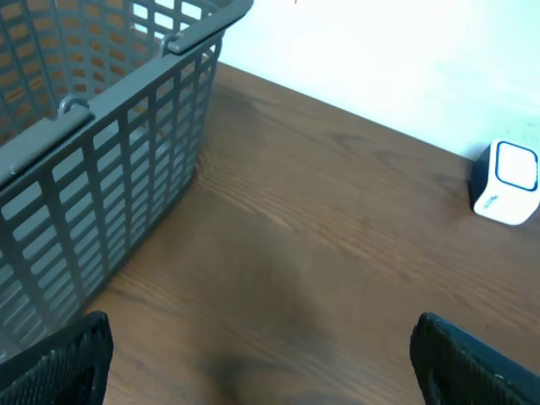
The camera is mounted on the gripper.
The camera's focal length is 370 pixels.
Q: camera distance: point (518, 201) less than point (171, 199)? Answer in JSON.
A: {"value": false}
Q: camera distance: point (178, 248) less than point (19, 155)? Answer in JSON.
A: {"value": false}
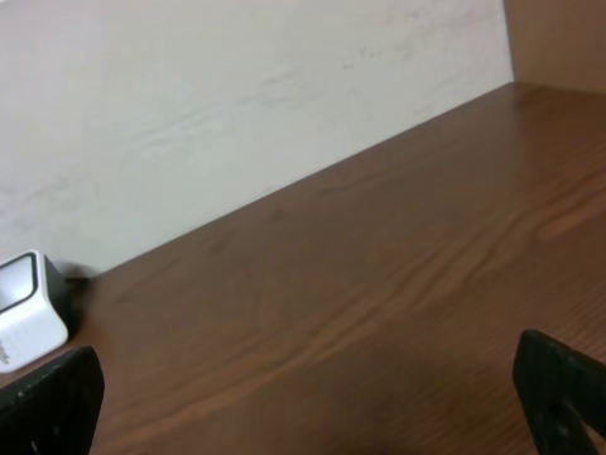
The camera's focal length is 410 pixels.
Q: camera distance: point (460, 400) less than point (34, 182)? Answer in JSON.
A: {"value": true}
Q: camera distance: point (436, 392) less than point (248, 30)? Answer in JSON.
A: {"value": true}
